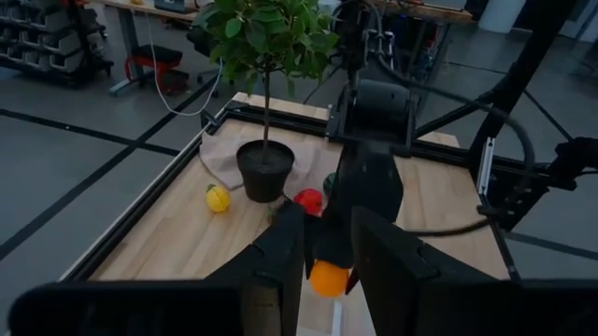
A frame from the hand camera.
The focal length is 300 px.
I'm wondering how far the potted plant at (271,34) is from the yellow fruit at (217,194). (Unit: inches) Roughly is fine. 13
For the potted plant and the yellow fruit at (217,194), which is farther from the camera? yellow fruit
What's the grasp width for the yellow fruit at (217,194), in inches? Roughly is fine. 2
